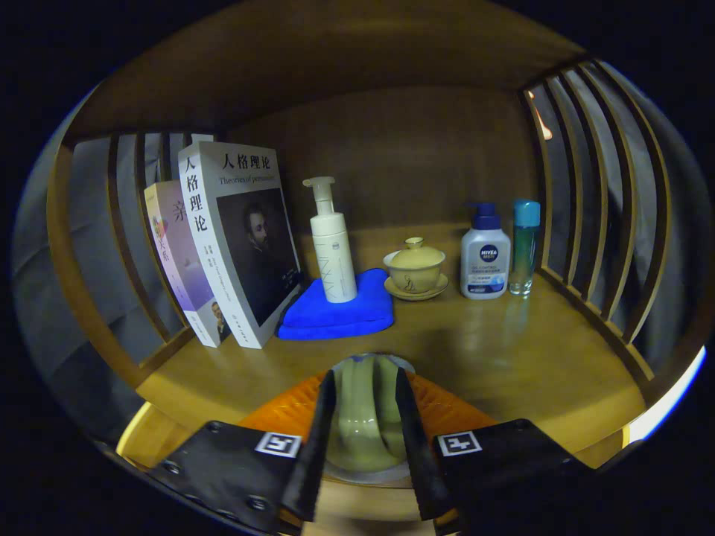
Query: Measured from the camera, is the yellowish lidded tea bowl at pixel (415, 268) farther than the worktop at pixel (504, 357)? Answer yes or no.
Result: yes
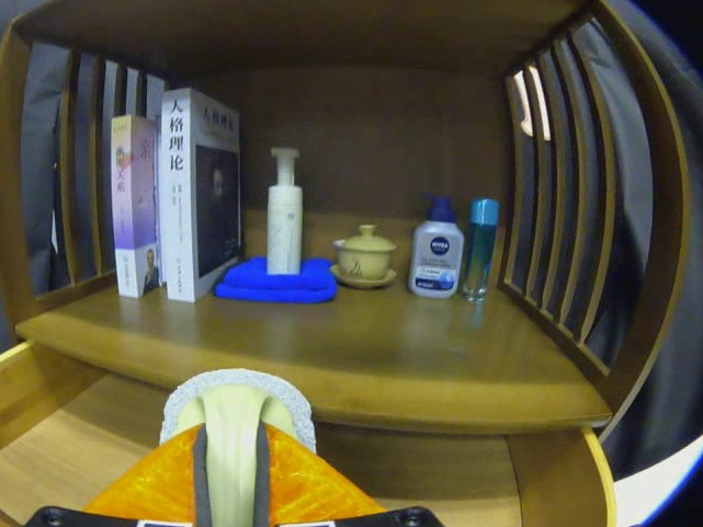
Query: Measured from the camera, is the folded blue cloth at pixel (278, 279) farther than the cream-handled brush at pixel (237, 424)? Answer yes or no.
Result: yes
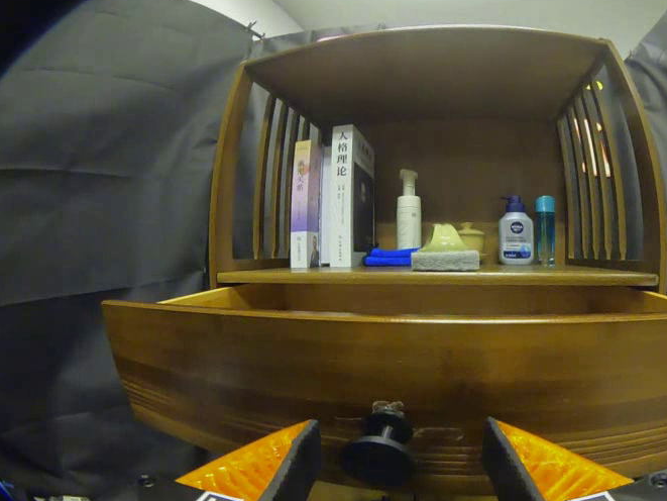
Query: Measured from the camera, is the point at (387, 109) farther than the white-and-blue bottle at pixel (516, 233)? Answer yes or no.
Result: yes
